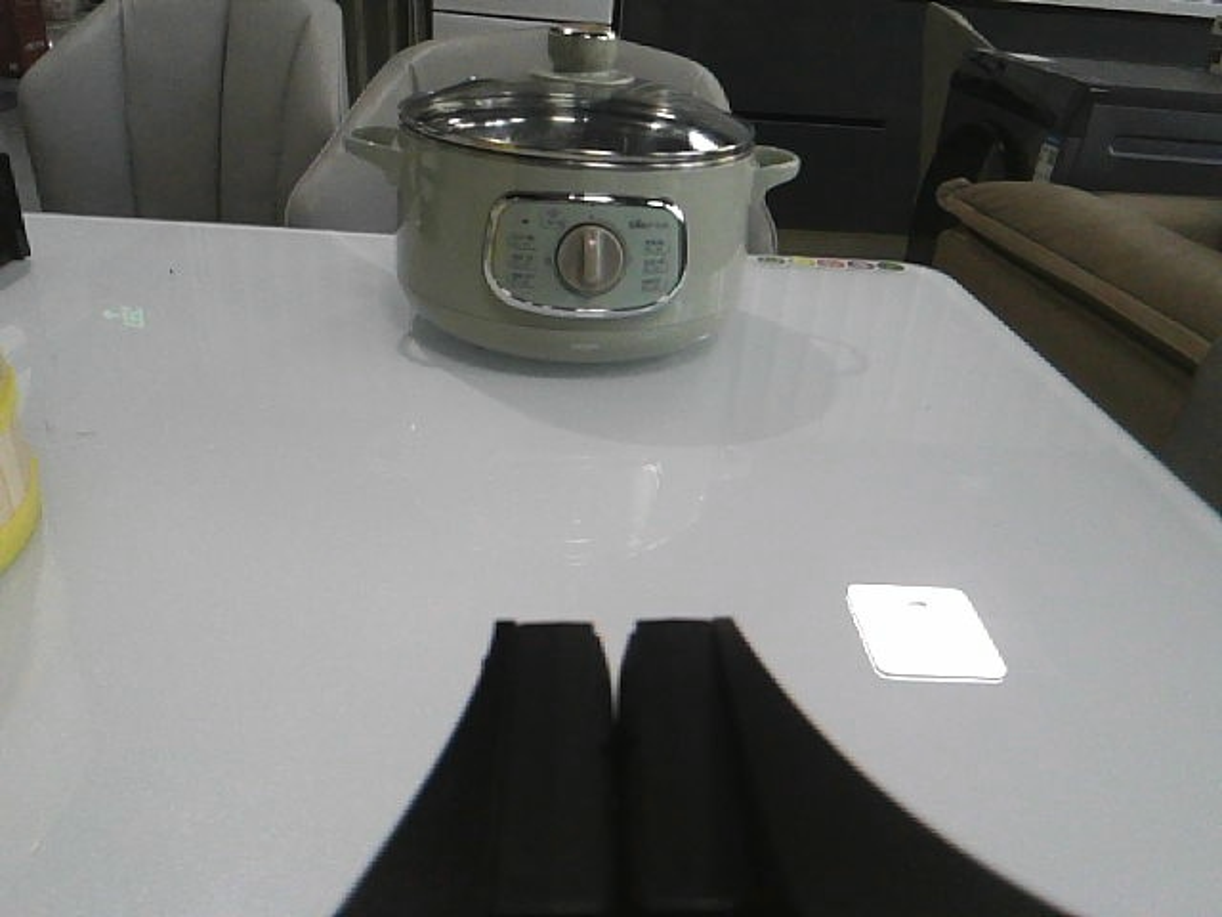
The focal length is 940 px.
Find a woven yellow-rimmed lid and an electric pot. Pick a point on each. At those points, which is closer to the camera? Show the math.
Woven yellow-rimmed lid: at (27, 495), depth: about 41.6 cm
Electric pot: at (579, 195), depth: about 54.0 cm
Compare the depths: 41.6 < 54.0
Closer to the camera: woven yellow-rimmed lid
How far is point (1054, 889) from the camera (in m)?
0.295
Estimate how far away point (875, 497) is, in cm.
49.8
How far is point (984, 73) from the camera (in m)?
2.039
